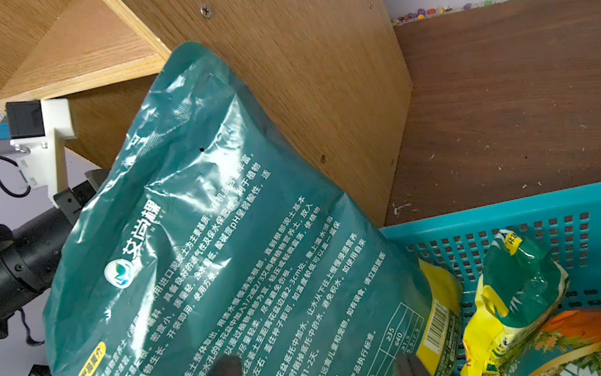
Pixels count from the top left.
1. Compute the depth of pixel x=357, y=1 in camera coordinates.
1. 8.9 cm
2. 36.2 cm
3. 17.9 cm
2
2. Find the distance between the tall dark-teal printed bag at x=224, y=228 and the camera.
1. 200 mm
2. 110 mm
1
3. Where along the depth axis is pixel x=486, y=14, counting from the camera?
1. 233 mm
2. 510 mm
2
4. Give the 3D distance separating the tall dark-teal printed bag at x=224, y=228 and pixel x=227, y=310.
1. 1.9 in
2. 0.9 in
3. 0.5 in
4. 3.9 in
1
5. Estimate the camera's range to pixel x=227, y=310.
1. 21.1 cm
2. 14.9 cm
1
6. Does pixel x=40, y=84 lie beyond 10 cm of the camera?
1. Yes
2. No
1
